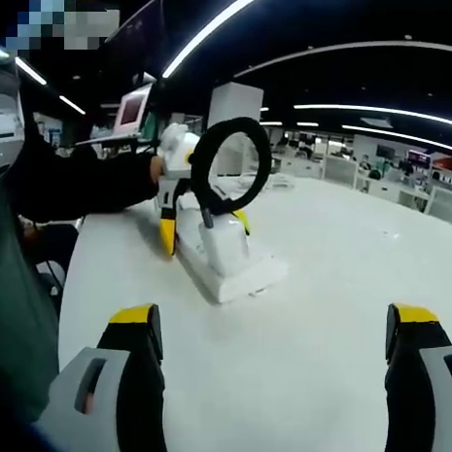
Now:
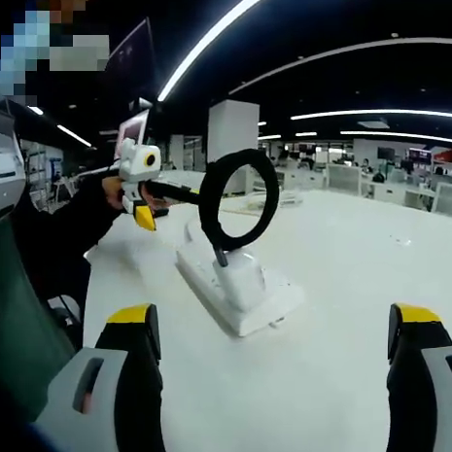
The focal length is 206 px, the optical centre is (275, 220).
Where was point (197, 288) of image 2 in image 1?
[182, 254]
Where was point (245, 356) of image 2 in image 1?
[222, 322]
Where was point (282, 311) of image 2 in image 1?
[264, 282]
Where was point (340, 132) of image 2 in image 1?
[342, 126]
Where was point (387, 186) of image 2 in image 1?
[382, 183]
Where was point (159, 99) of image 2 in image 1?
[164, 76]
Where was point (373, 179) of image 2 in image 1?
[369, 175]
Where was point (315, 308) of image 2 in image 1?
[297, 284]
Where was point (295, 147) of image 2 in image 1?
[295, 135]
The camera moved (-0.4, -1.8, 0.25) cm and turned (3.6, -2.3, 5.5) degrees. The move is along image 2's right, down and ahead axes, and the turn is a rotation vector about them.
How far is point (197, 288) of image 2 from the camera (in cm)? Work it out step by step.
In image 1: (182, 254)
Lens distortion: too large to triangulate
Estimated depth ~ 24.4 cm
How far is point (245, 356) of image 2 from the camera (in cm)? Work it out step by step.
In image 1: (222, 322)
Lens distortion: too large to triangulate
Estimated depth ~ 14.7 cm
